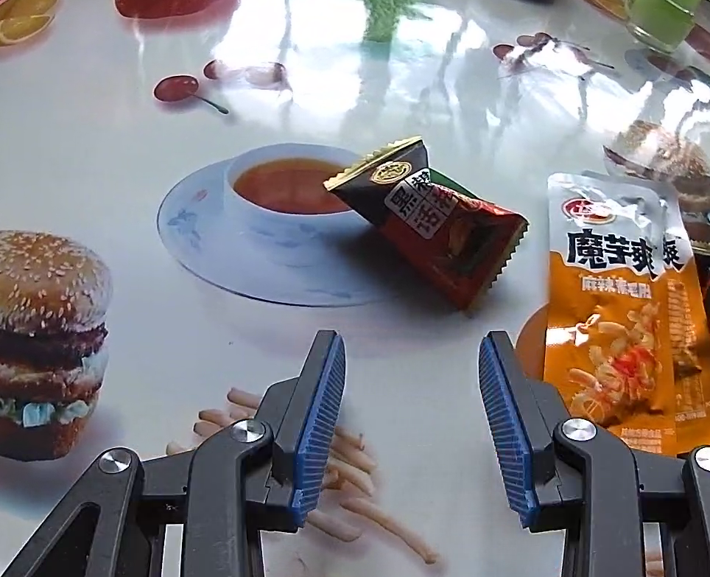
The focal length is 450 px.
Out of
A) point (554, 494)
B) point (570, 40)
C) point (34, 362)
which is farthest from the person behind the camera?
point (570, 40)

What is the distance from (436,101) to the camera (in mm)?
188

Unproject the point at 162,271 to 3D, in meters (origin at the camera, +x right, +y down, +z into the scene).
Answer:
(-0.065, -0.004, 0.142)

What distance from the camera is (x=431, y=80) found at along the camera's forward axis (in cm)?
19.4

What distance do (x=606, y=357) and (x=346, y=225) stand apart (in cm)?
10.0

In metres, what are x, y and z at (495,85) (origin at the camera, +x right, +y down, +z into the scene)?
(0.068, -0.099, 0.199)

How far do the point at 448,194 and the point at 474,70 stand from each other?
107mm

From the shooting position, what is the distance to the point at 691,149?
0.201 metres

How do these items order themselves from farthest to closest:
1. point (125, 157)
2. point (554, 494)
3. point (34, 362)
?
point (125, 157) → point (34, 362) → point (554, 494)

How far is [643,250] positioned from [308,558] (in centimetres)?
15.9

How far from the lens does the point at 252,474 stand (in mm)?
77

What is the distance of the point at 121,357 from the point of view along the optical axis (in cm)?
13.0

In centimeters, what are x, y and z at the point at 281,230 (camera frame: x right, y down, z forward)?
(-2.5, -1.9, 15.3)

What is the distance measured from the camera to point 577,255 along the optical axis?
15.1 centimetres

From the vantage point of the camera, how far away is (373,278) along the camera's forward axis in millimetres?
149

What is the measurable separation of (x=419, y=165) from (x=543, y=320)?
6.8 centimetres

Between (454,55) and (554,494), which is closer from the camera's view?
(554,494)

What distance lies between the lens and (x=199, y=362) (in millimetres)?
132

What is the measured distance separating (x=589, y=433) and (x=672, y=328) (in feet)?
0.332

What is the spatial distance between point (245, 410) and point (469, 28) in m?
0.224

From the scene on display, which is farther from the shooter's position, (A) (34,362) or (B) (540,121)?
(B) (540,121)

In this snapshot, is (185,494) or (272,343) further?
(272,343)

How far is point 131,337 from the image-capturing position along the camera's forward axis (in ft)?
0.435
